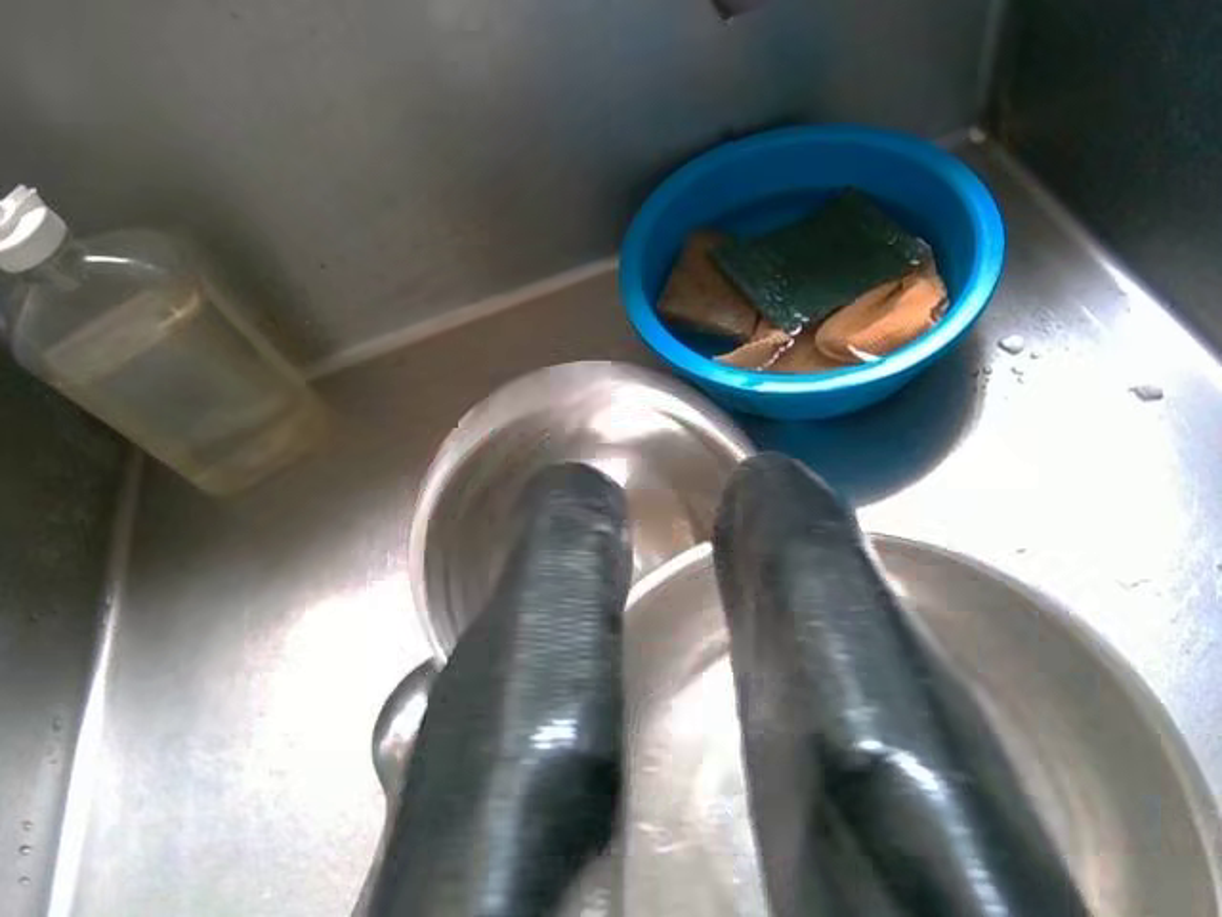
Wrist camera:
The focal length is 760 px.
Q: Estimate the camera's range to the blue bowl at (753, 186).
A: Estimated at 37.0 cm.
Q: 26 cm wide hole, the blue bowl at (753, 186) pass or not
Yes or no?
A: yes
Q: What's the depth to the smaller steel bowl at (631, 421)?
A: Depth: 30.5 cm.
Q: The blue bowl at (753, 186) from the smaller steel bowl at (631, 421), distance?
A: Straight line: 14.7 cm.
